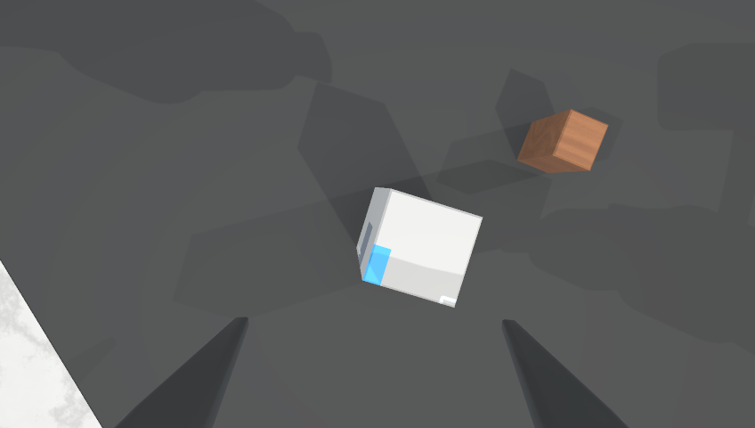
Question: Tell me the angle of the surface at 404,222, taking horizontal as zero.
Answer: Approximately 0°

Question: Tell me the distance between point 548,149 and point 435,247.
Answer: Approximately 3.9 in

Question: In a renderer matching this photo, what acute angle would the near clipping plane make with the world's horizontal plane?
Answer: Approximately 5°

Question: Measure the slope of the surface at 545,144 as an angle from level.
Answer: Approximately 90°

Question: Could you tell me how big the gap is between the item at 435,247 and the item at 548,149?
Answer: Approximately 2.2 in

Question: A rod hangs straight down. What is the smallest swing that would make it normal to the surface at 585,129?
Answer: Approximately 0°

